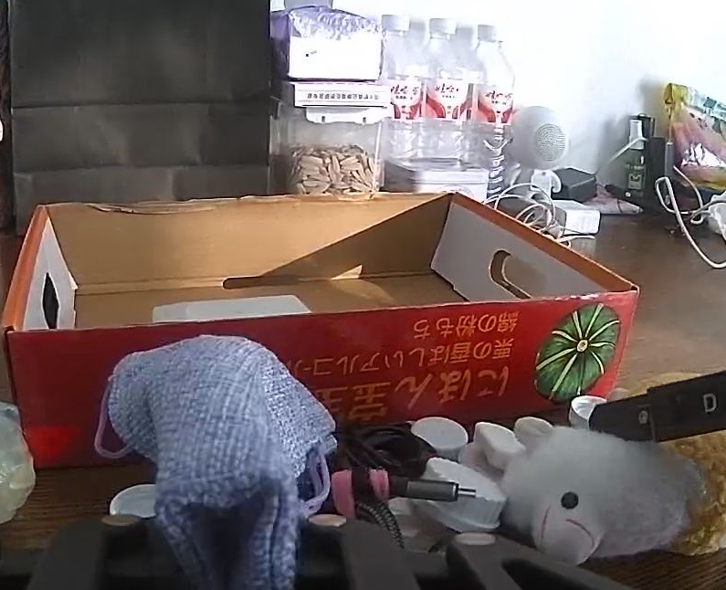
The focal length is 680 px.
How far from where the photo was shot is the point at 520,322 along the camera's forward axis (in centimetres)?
33.8

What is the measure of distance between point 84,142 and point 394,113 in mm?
342

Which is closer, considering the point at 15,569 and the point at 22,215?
the point at 15,569

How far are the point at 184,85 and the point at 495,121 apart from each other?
380 mm

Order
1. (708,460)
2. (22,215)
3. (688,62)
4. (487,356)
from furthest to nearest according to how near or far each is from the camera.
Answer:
(688,62) → (22,215) → (487,356) → (708,460)

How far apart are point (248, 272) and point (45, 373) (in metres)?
0.267

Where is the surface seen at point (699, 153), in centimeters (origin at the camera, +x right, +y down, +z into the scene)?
(52.7, -21.5, 94.5)

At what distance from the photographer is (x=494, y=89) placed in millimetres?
795

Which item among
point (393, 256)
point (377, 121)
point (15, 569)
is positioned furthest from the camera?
point (377, 121)

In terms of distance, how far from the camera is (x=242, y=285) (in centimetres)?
51.6

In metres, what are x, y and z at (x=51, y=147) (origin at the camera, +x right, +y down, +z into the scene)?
(-0.294, -0.146, 0.597)

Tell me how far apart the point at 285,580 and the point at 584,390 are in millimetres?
317

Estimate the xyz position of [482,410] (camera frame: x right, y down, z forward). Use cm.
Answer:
(6.4, 5.9, 35.3)

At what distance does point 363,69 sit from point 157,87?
202mm

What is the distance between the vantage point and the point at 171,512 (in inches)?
3.74

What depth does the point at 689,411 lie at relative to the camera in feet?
0.750

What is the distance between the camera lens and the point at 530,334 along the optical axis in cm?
34.4

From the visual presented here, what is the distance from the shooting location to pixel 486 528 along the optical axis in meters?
0.256

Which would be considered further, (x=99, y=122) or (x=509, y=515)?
(x=99, y=122)

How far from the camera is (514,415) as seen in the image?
363 mm

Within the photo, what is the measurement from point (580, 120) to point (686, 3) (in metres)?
0.285

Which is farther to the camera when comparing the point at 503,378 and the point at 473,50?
the point at 473,50

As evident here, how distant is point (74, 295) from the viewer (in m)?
0.458
